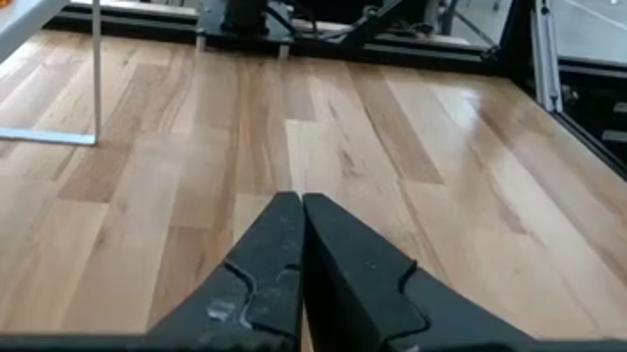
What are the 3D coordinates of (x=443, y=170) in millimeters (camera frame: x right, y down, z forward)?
(108, -6, 492)

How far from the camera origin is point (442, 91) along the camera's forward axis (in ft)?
2.180

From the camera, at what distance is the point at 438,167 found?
19.58 inches

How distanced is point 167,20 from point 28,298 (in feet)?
1.614

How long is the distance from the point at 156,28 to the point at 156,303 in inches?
18.28

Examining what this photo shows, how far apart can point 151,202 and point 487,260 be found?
0.749 ft

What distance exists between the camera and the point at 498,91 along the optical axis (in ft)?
2.267

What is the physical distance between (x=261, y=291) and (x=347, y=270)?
0.042ft

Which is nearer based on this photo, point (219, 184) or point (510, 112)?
point (219, 184)

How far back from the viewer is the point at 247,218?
15.29 inches

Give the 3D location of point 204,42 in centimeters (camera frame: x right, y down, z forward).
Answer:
(-13.4, -16.2, 67.2)

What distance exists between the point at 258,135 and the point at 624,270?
0.944 ft

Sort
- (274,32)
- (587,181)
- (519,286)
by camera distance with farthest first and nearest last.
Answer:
(274,32) → (587,181) → (519,286)

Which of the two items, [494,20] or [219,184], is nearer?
[219,184]

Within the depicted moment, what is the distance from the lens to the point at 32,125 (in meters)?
0.443

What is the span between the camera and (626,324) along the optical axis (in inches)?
14.28

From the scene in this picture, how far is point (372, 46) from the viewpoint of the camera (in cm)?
74.2

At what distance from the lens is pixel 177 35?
2.216ft

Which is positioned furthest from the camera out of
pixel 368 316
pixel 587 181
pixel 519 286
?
pixel 587 181

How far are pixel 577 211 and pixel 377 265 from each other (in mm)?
446

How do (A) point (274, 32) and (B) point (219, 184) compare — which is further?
(A) point (274, 32)

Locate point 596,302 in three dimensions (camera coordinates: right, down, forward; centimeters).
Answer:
(17.5, 7.7, 37.8)

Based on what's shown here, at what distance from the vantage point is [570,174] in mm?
530
